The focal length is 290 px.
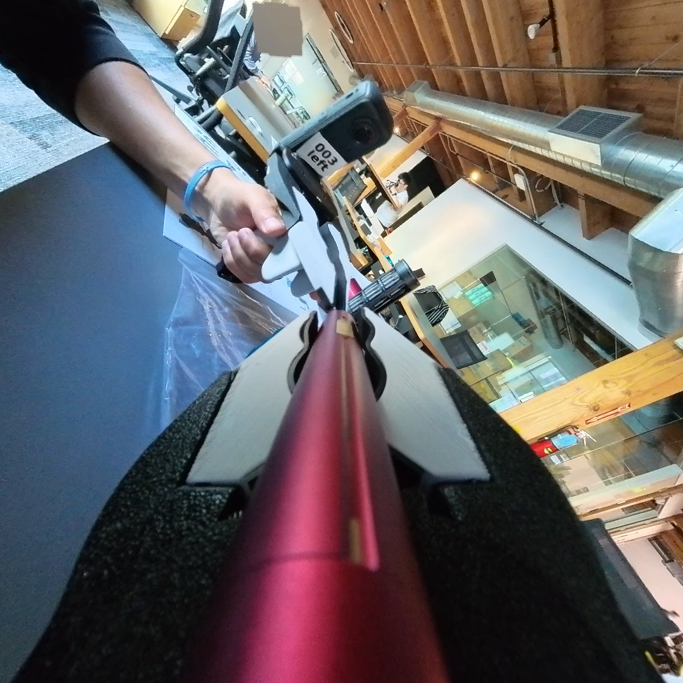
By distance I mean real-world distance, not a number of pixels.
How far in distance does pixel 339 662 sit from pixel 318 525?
16mm

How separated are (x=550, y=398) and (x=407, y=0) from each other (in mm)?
6016

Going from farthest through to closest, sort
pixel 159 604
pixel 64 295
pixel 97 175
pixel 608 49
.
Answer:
pixel 608 49 > pixel 97 175 > pixel 64 295 > pixel 159 604

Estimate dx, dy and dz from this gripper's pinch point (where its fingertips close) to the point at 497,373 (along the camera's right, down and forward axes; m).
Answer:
(2.309, 0.485, 4.079)

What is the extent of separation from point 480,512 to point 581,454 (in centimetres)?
454.2

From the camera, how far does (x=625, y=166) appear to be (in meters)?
2.433

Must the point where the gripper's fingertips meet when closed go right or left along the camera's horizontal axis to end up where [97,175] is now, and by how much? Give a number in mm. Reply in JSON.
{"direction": "left", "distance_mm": 230}

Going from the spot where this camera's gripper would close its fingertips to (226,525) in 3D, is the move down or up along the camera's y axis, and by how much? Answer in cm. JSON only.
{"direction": "down", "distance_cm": 4.8}

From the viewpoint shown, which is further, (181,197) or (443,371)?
(181,197)

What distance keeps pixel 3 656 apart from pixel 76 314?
0.539 ft

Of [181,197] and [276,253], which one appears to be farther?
[181,197]

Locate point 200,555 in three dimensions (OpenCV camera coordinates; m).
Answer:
(-0.023, 0.035, 0.047)

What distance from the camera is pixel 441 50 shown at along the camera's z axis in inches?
187.48

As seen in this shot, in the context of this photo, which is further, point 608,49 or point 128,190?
point 608,49

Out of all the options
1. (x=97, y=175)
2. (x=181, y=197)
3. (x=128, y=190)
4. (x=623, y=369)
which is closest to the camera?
(x=97, y=175)

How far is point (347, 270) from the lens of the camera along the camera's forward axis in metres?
0.230

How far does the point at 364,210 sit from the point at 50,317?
334.0 centimetres

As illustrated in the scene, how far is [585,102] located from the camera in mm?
3065

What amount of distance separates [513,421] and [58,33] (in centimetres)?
283.7

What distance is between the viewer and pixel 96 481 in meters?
0.149

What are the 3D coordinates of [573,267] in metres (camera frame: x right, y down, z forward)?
(3.427, -1.090, 4.230)

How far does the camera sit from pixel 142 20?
3.095m

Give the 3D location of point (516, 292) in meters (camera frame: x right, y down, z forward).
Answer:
(2.855, -0.791, 4.670)

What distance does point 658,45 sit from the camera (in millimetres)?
2347

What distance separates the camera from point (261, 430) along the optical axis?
0.241 ft

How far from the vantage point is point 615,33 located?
257.5 centimetres

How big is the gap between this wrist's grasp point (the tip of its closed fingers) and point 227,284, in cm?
24.1
